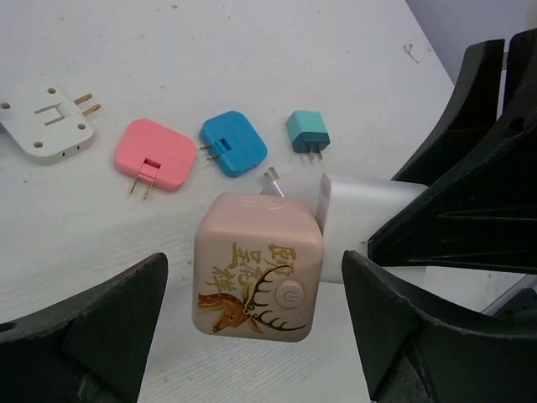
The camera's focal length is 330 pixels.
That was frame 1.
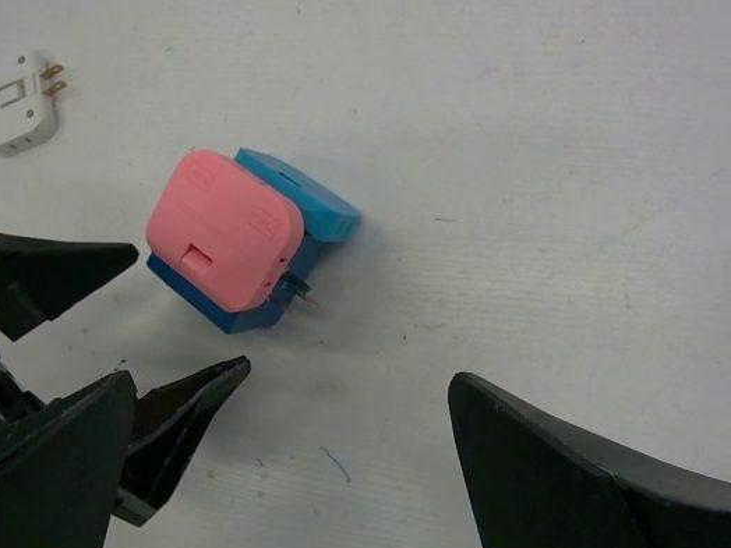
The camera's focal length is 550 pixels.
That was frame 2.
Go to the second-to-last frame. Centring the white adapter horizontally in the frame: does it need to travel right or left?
right
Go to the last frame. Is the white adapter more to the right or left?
left
